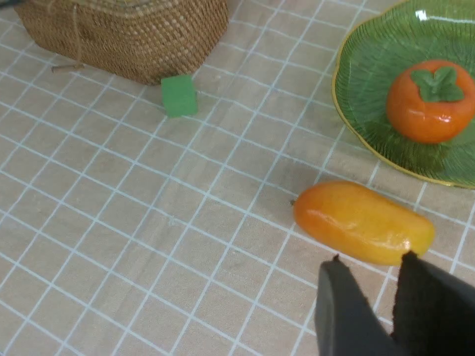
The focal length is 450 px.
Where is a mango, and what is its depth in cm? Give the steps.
Pixel: (360, 227)
Edge pixels: (347, 254), (377, 193)
Apparent span = √((377 - 347)² + (254 - 193)²) = 68 px
True span ≈ 6.2 cm
Depth = focal length · true span / apparent span = 450 · 6.2 / 68 = 41.0 cm
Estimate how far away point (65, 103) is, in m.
0.58
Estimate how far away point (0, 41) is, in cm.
64.9
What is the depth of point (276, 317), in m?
0.42
